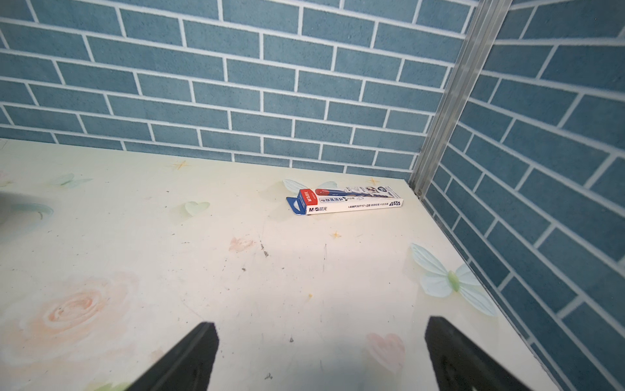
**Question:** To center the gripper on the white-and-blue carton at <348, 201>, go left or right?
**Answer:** right

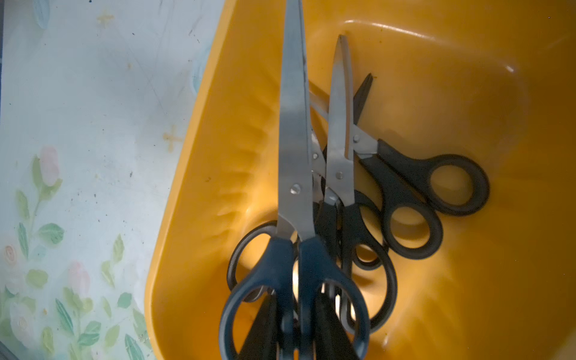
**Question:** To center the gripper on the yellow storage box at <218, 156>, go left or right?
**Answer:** left

